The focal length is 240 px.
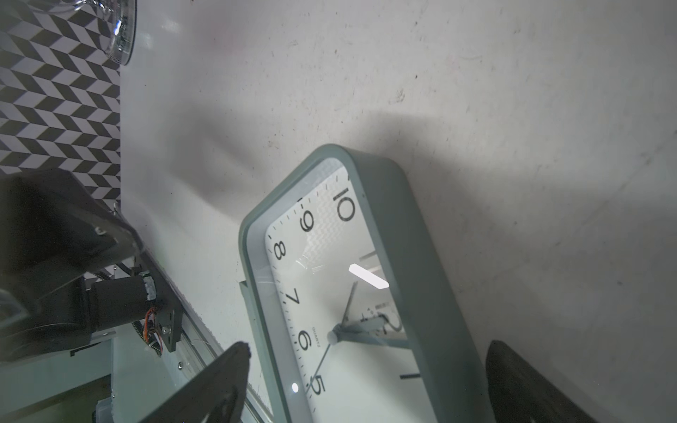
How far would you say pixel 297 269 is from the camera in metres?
0.14

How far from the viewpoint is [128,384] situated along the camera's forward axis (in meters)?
0.46

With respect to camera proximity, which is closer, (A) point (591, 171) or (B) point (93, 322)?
(A) point (591, 171)

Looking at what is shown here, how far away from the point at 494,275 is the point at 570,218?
0.03m

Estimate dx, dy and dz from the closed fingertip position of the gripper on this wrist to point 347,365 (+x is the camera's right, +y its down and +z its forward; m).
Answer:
(0.001, 0.025, 0.033)

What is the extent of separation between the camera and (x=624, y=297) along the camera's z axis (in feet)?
0.25

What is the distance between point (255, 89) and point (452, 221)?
0.17 metres

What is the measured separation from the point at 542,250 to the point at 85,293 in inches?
16.38

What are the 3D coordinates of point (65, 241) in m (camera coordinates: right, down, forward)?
(-0.189, 0.016, 0.160)

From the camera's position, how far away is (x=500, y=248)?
9.5cm

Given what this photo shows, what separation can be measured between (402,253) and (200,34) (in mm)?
291

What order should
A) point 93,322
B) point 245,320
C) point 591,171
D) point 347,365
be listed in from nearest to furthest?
point 591,171, point 347,365, point 245,320, point 93,322

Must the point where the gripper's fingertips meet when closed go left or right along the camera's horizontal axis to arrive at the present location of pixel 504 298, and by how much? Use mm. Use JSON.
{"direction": "right", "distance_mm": 63}

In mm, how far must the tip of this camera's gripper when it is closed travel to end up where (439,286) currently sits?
46

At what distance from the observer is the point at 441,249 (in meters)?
0.11

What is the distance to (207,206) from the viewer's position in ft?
0.81

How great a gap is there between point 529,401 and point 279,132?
17.8 cm

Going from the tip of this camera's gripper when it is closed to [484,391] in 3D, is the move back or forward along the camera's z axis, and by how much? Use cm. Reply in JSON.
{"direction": "back", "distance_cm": 2.5}

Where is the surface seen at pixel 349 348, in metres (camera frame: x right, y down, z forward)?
(0.002, 0.066, 0.126)

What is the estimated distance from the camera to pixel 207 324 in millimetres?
257

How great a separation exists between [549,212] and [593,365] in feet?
0.17

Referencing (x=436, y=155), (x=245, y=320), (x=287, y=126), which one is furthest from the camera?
(x=245, y=320)

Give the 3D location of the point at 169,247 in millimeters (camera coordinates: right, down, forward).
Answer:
(-234, 40, 315)

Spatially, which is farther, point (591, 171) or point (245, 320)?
point (245, 320)

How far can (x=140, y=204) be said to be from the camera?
0.39m

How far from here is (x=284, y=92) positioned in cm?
16.8

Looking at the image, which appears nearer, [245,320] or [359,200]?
[359,200]
